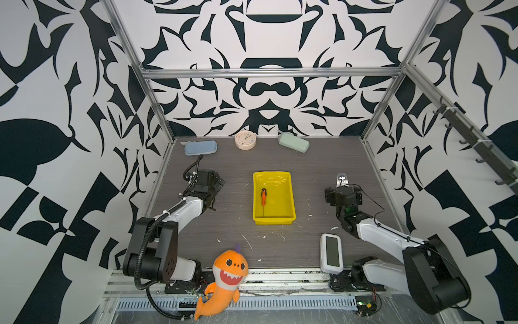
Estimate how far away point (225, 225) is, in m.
0.902
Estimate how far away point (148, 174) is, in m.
1.047
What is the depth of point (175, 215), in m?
0.518
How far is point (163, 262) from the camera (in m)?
0.439
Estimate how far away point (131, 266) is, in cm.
43.1
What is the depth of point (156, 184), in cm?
109.3
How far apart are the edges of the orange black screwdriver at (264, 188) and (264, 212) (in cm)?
11.1
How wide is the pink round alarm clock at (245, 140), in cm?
12.9
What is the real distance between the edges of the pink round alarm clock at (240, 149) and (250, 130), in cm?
13.6
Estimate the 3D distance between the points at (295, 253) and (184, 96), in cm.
92.3
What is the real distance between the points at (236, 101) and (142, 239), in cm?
82.1
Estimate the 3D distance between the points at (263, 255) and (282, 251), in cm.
7.9
